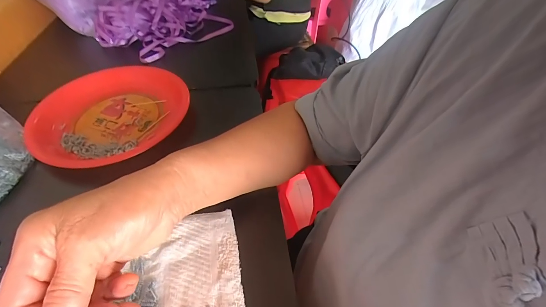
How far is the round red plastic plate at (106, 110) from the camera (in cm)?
42.3
